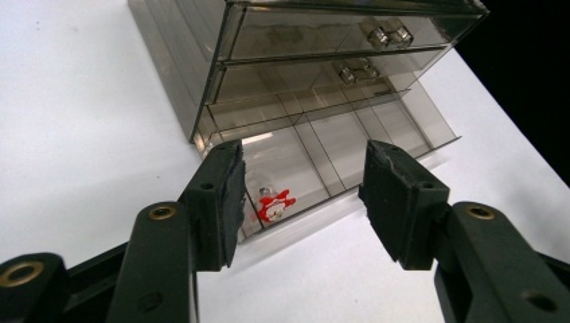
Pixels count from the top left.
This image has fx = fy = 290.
The Euclidean distance from the drawer seen at (350, 144) to pixel (409, 85) measures 103 mm.
The distance from the camera to the drawer seen at (350, 144) comes out to 247 mm.
From the viewpoint of this photo, pixel (163, 163) is 175 mm away.
